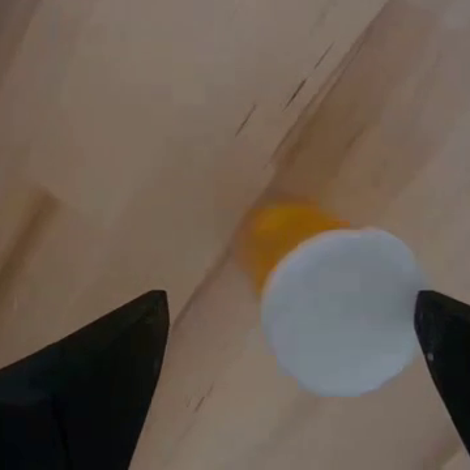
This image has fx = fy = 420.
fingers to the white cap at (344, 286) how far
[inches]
Approx. 0.6 in
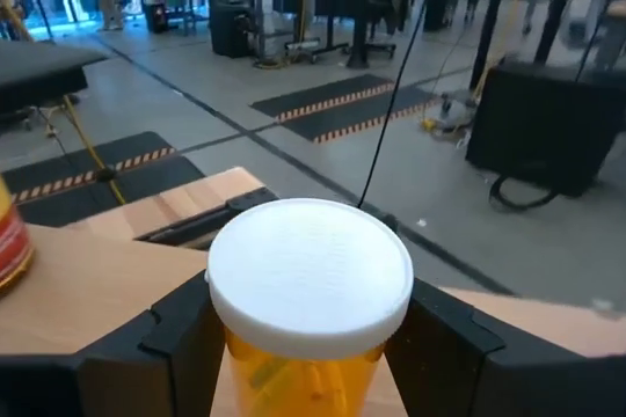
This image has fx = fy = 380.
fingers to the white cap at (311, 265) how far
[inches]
Approx. 1.1 in
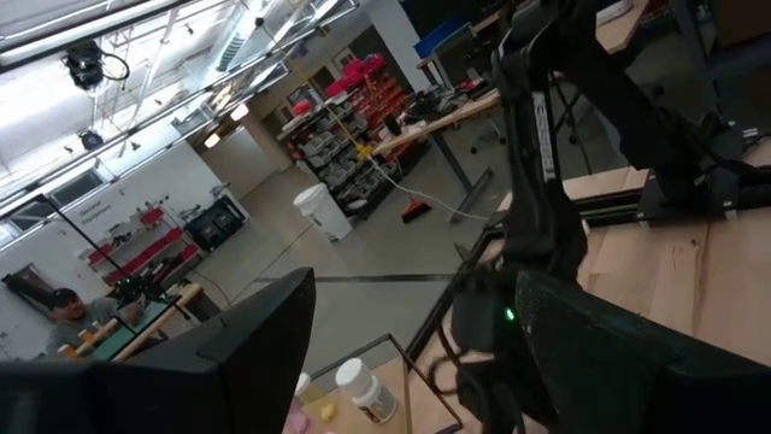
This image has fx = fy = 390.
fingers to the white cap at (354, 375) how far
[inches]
Approx. 12.3 in
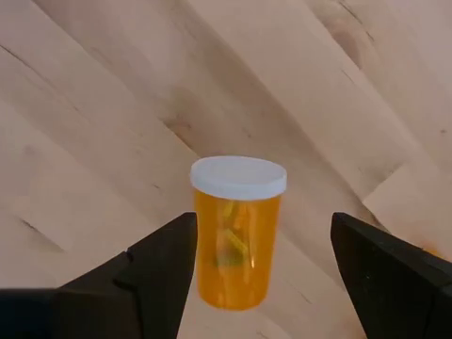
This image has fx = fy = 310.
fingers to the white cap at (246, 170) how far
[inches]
Approx. 1.6 in
